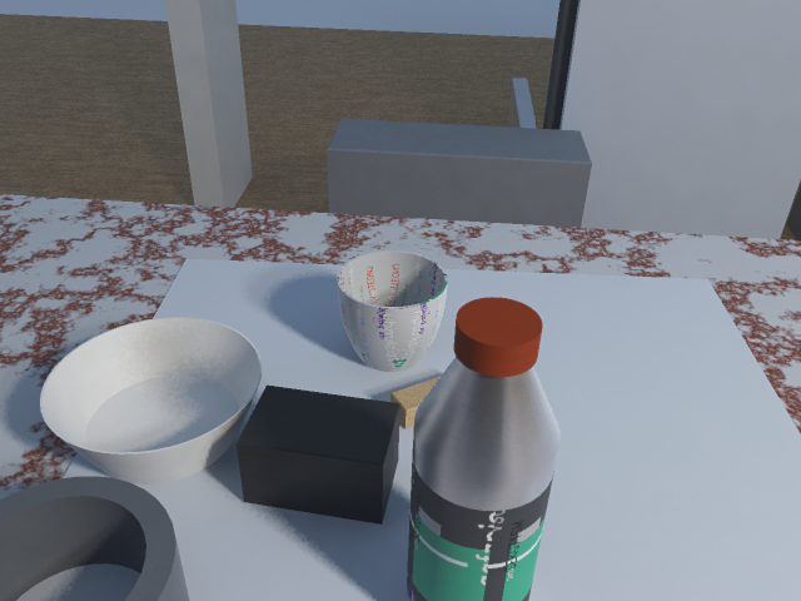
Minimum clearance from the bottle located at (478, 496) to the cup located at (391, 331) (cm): 13.2 cm
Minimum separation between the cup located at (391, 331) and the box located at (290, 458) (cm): 6.5 cm
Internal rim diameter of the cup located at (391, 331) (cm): 6.8 cm
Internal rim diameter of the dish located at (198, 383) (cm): 11.7 cm
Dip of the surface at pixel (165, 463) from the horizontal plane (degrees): 67°
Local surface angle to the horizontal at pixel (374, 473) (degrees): 90°
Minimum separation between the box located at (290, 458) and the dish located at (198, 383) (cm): 0.5 cm
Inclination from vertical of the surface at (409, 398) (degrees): 90°
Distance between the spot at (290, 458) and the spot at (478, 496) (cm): 13.1 cm
